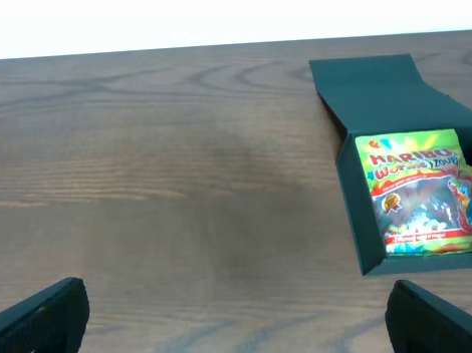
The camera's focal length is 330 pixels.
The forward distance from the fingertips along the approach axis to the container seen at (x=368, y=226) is 0.282 metres.
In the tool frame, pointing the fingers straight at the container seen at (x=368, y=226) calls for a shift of 0.172 metres to the right and 0.165 metres down.
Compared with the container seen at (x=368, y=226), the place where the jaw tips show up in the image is lower.
